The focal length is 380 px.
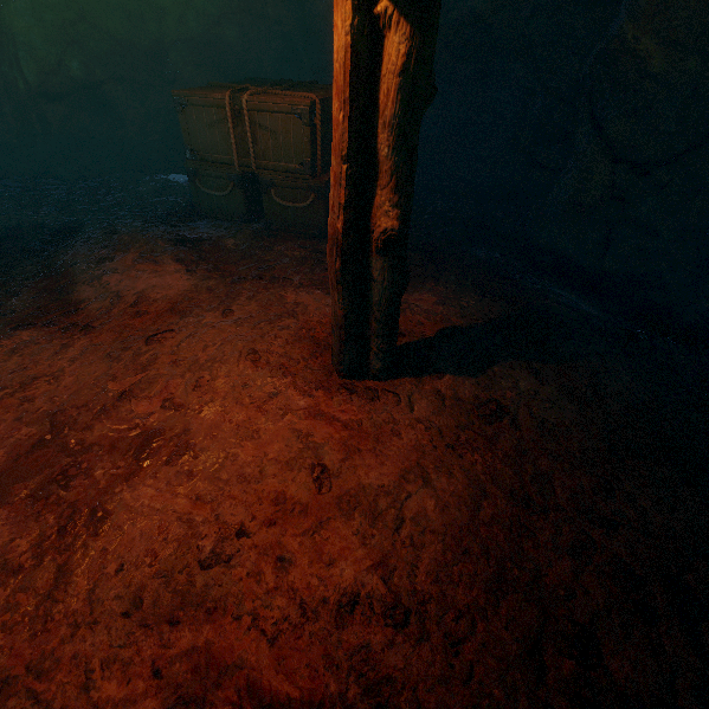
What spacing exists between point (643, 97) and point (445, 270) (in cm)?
275

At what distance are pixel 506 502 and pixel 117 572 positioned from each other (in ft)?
7.56

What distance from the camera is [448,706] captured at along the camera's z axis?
1.74 meters

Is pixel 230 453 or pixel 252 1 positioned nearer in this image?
pixel 230 453

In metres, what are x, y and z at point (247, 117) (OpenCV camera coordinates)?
(-1.37, -3.04, 4.74)

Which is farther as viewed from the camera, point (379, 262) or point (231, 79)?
point (231, 79)

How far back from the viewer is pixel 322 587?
2.06 m

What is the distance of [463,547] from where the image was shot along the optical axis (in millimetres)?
2255

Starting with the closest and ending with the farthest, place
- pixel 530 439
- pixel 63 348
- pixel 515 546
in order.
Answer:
1. pixel 515 546
2. pixel 530 439
3. pixel 63 348

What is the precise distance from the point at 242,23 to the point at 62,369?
8.26 meters

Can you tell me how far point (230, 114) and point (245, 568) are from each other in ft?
16.9

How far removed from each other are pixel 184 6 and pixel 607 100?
8151 mm

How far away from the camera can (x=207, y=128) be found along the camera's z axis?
16.7 ft

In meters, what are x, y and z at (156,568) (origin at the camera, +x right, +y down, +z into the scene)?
(-1.09, 1.17, 2.08)

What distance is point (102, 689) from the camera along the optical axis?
5.58 feet

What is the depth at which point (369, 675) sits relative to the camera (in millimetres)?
1809

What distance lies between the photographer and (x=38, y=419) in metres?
2.78

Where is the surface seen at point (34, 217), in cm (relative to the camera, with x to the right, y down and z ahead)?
(-495, -213, 567)

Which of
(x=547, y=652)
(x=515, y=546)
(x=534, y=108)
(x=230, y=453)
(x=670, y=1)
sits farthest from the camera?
(x=534, y=108)

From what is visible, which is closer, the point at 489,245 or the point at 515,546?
the point at 515,546

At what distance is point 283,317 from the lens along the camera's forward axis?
3950 mm

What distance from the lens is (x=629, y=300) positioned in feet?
14.7

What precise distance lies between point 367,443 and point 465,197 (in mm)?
5931
